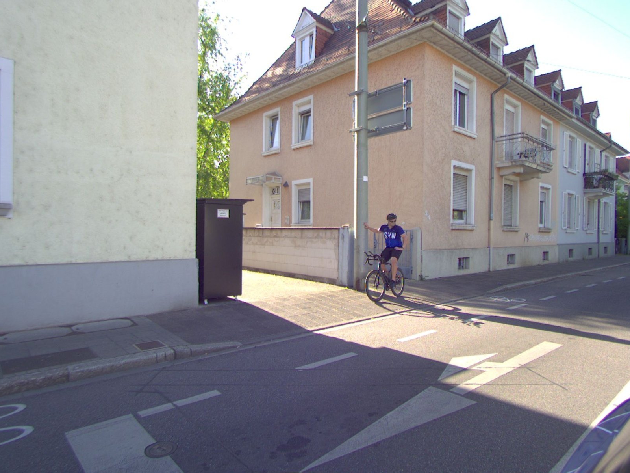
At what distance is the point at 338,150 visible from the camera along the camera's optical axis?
14.9 metres

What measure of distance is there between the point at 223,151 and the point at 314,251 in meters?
21.0

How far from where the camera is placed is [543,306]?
8648mm

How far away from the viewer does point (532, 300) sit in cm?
946

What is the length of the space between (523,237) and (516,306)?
10314 mm

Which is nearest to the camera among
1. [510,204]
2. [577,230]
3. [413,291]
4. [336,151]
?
[413,291]

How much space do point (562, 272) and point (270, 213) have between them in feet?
39.7

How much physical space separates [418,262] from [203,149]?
71.6 ft

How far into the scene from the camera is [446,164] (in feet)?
43.1

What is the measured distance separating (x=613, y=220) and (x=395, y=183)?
78.8 ft

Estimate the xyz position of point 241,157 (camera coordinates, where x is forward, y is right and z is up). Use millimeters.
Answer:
(19938, -3826, 3900)

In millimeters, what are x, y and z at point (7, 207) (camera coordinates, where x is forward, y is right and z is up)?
(5084, -4185, 383)

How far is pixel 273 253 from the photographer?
12254 millimetres

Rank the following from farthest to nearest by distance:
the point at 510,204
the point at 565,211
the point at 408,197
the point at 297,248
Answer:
the point at 565,211 > the point at 510,204 > the point at 408,197 > the point at 297,248

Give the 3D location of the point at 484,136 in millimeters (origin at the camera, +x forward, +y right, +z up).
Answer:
(14870, 6252, 3573)

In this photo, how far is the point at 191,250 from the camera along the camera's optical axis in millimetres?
7047

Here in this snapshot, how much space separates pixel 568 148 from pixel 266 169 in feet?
53.2

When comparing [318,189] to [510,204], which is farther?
[510,204]

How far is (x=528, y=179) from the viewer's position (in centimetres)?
1795

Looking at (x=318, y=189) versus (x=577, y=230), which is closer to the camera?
(x=318, y=189)

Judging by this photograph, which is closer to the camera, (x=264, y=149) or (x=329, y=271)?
(x=329, y=271)

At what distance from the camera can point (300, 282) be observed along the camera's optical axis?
10.1 metres

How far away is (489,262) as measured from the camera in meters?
15.3
